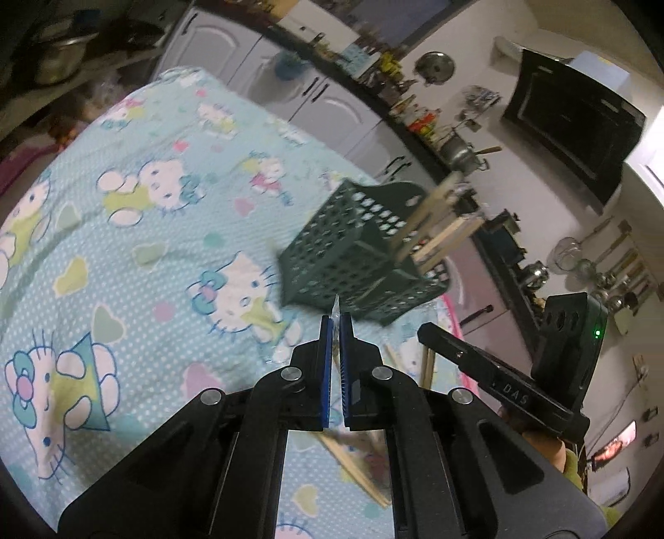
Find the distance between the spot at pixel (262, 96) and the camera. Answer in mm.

1095 mm

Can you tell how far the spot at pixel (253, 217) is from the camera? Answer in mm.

300 mm

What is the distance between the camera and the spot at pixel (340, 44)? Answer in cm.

127.4 cm

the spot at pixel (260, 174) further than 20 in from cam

no

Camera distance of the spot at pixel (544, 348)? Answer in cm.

16.5 cm

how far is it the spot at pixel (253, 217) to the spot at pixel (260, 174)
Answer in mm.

100 mm

